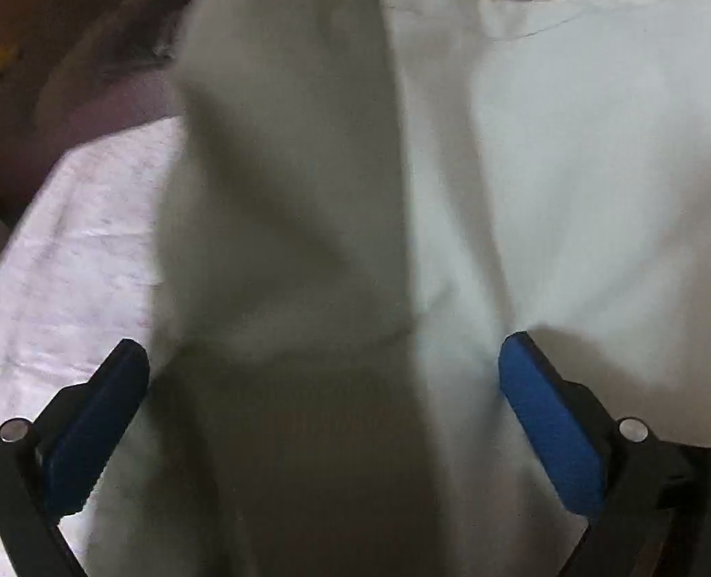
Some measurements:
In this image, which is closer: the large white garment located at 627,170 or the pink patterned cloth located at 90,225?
large white garment
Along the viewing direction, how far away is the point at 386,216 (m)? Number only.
0.141
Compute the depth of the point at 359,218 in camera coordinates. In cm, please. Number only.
14.1
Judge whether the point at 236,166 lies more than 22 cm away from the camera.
No.
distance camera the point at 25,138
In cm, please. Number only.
111.9
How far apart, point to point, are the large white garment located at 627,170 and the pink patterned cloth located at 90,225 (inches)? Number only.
10.9
